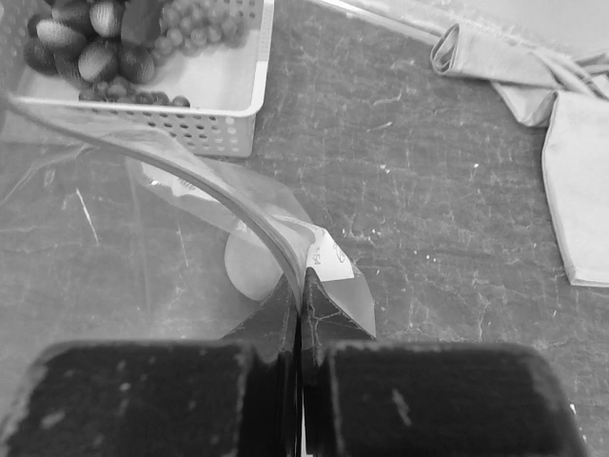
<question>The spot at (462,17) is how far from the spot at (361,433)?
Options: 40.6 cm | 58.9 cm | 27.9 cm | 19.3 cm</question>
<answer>58.9 cm</answer>
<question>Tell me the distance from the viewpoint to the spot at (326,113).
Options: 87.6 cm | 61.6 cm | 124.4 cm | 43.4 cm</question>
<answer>43.4 cm</answer>
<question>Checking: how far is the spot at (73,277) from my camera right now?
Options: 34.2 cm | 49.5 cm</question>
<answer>34.2 cm</answer>
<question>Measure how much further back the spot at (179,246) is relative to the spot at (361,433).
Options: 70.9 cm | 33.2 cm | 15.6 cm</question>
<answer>33.2 cm</answer>
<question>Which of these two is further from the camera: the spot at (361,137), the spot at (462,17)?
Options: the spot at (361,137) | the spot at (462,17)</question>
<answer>the spot at (462,17)</answer>
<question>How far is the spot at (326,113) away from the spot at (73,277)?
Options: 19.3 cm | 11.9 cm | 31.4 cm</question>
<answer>31.4 cm</answer>
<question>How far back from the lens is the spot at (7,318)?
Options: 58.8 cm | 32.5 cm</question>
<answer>32.5 cm</answer>
